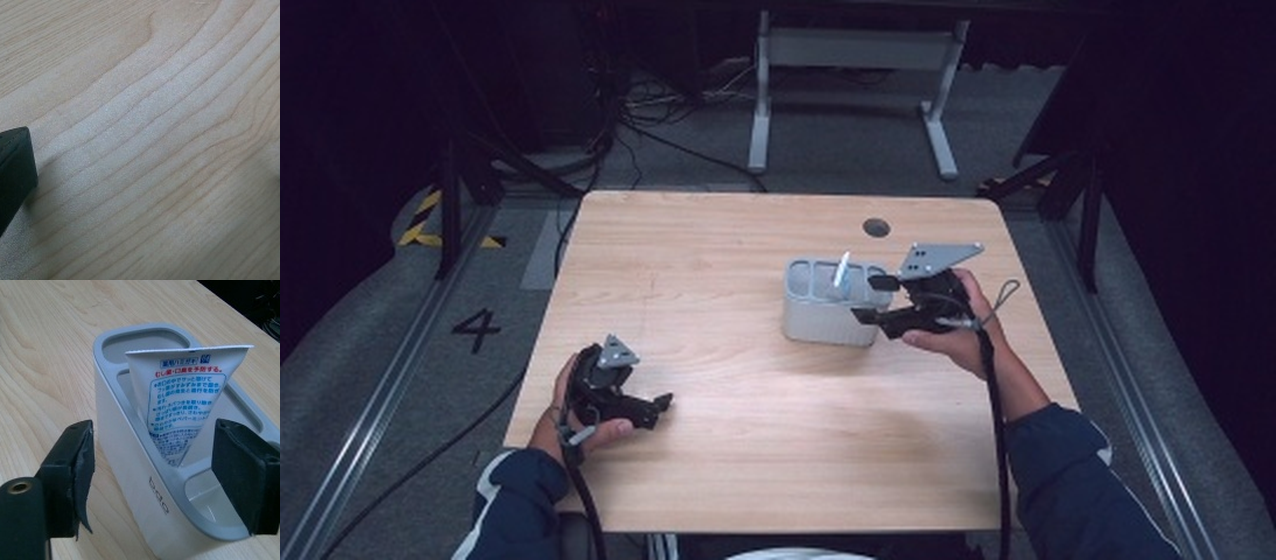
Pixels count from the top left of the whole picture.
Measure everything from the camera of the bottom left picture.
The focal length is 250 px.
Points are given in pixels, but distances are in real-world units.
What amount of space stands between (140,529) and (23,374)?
21.9 centimetres

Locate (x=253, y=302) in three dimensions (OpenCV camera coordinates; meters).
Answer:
(0.681, -0.703, 1.527)

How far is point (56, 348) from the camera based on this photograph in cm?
33.2

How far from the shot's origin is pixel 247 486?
0.253 feet

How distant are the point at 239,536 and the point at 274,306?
1.91 metres

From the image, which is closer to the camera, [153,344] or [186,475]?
[186,475]

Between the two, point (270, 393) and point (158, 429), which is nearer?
point (158, 429)

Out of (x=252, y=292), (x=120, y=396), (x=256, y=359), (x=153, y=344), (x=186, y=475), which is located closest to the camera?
(x=186, y=475)

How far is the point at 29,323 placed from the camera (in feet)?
1.17

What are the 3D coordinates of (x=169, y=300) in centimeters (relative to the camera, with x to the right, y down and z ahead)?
(5.1, -20.8, 44.0)

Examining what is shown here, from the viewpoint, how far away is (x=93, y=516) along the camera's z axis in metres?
0.21

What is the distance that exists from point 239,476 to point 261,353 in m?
0.36

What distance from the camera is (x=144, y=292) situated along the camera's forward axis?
0.45m

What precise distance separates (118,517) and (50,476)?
6.45 inches

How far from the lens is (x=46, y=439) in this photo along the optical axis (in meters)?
0.25

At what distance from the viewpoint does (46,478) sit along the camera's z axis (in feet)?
0.22

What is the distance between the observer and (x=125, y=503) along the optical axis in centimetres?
22.4
